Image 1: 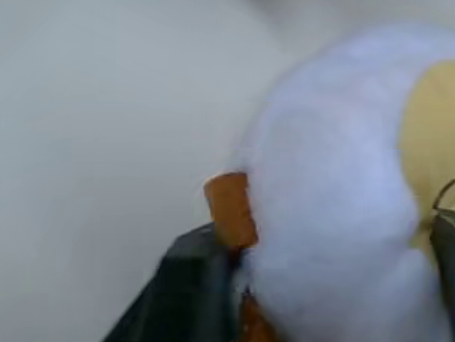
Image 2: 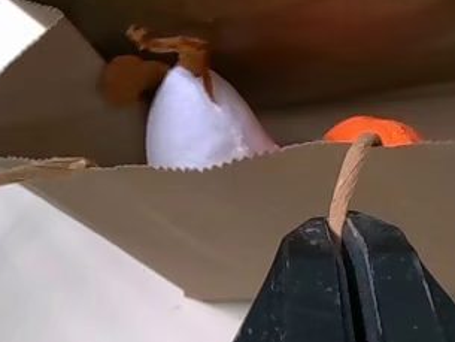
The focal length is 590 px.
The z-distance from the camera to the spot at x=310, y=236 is 8.2 centimeters.
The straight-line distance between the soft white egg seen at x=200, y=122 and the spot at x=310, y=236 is 17.9 centimeters.
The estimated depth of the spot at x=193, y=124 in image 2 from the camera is 25.7 centimeters.
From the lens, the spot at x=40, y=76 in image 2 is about 25.6 centimeters away.
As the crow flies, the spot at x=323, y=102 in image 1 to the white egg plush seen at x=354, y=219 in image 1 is 2.1 centimeters.
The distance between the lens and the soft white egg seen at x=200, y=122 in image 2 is 25.6 centimeters.
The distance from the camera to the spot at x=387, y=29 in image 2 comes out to 26.0 centimeters.
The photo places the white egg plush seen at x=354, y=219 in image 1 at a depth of 8.4 centimeters.
